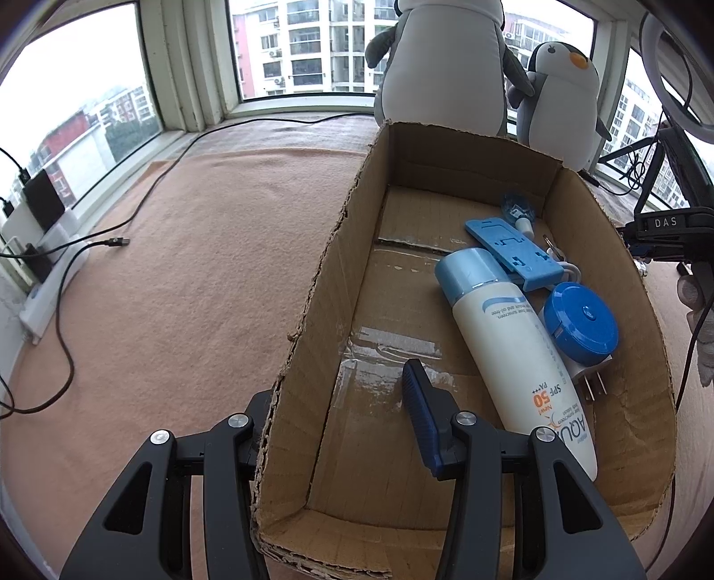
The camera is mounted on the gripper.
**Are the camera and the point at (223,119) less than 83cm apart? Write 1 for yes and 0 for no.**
1

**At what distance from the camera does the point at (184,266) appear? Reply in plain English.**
Looking through the camera, the point at (184,266) is about 18.3cm away.

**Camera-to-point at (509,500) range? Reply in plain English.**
The depth of the point at (509,500) is 8.7cm.

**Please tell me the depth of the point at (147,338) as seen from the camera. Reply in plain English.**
Along the camera's viewing axis, the point at (147,338) is 14.6cm out.

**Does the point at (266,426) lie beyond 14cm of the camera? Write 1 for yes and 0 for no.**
0

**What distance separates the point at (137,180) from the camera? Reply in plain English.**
From the viewpoint of this photo, the point at (137,180) is 28.6cm away.

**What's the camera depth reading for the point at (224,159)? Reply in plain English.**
The scene depth at the point at (224,159) is 29.0cm.

